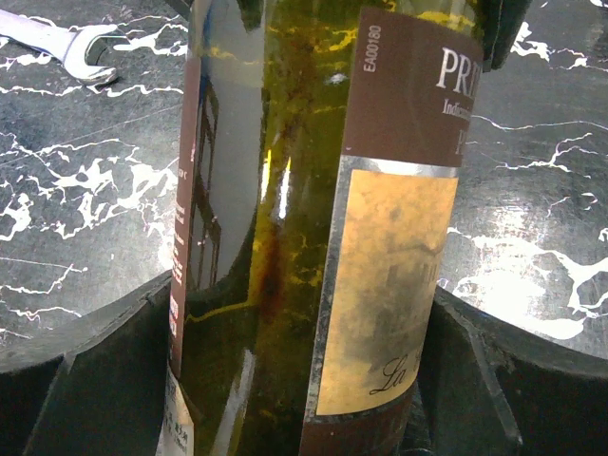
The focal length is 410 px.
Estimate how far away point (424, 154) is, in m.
0.082
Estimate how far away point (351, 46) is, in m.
0.074
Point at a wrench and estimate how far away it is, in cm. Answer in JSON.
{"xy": [67, 45], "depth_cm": 27.3}
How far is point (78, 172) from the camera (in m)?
0.249
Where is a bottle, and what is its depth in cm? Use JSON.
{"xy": [331, 83], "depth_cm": 7.6}
